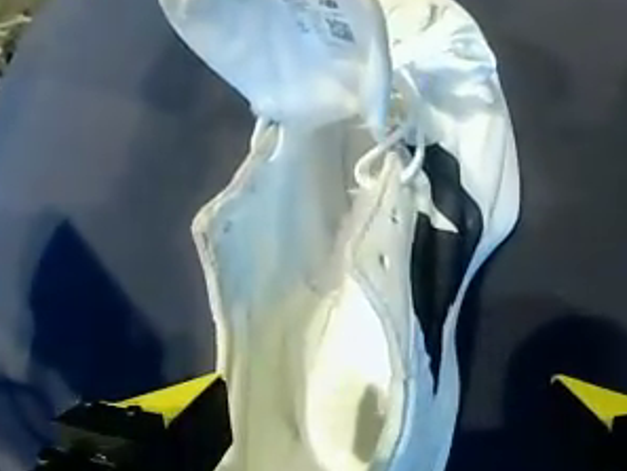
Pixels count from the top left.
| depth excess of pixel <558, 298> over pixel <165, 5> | 7.4cm |
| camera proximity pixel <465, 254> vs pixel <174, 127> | Pixel <465, 254> |
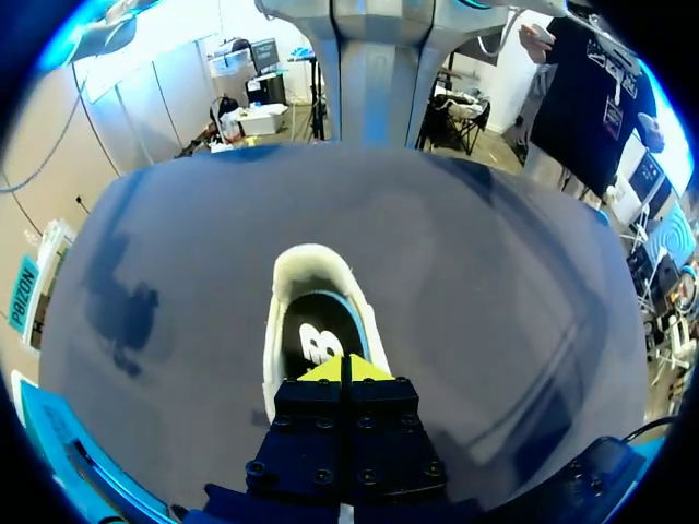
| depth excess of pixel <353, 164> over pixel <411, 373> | 16.6cm |
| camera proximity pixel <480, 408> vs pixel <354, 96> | Pixel <480, 408> |
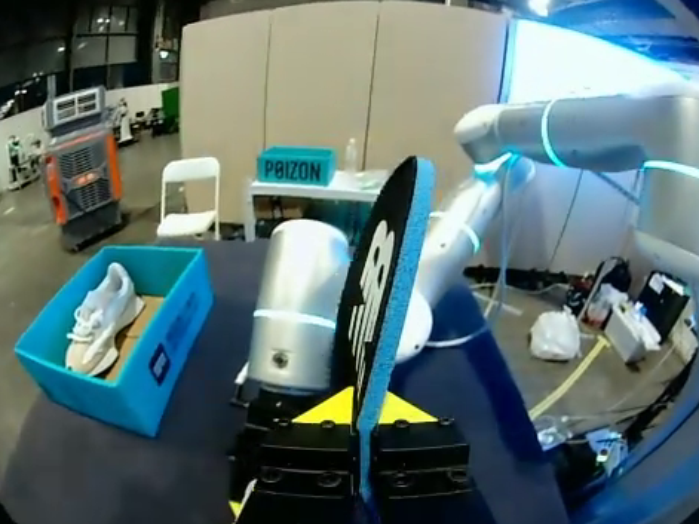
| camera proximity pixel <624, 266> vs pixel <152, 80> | Pixel <624, 266> |
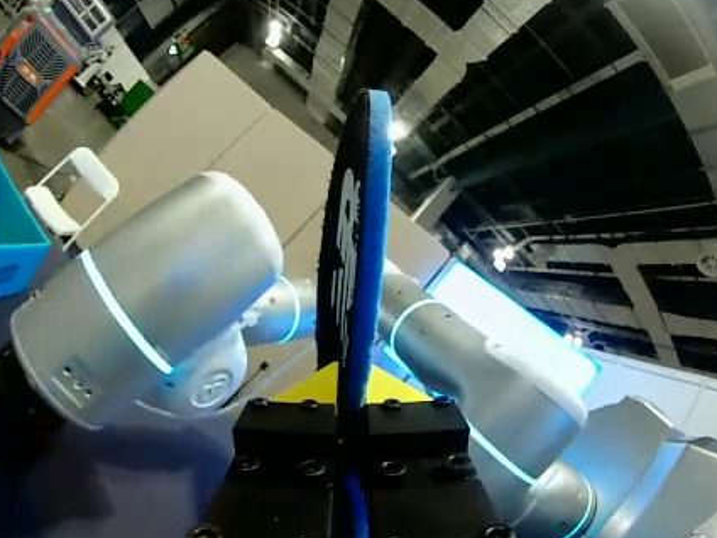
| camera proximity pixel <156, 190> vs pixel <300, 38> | Pixel <156, 190> |
